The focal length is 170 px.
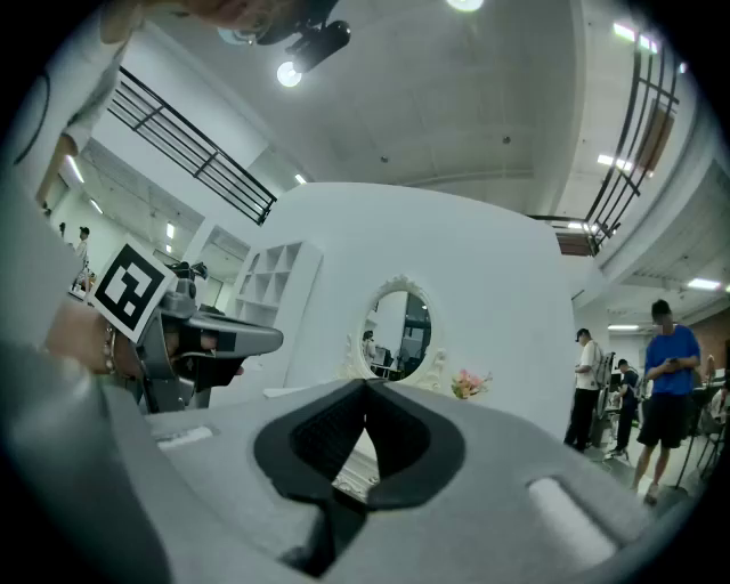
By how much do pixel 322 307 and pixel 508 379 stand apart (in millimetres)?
1355

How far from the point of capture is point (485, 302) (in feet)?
2.857

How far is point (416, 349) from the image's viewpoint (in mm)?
969

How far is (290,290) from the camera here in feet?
4.493

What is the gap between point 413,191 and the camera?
1.503 m

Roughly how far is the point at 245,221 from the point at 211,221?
0.694 m

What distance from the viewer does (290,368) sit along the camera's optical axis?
51.30 inches

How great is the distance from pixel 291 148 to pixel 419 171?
362.7 centimetres

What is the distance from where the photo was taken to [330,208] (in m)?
2.043

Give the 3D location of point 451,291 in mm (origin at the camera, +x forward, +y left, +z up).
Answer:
(990, -518, -5)

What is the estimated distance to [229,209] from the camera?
8.580ft

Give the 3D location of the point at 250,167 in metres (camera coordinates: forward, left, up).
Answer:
(3.260, 2.884, 3.080)

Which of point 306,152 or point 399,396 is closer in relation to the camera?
point 399,396

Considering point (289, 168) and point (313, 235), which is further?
point (289, 168)

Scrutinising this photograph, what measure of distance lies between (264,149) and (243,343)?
5594mm

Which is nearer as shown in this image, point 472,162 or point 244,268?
point 244,268

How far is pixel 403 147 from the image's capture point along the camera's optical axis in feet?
11.542

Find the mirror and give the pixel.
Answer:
(399, 330)
